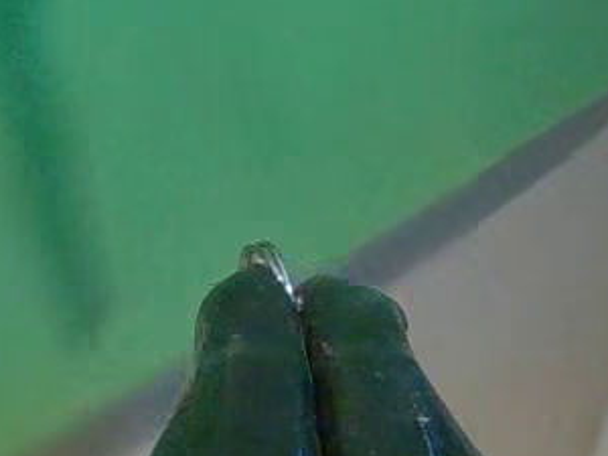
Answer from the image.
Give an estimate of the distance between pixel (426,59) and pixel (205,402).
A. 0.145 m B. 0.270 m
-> B.
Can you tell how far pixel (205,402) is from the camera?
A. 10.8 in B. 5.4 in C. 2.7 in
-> C.
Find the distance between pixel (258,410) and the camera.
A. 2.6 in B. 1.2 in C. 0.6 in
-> A.
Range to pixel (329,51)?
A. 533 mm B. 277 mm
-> B.
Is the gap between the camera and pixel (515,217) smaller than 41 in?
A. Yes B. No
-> A.
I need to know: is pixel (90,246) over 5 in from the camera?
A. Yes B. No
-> A.
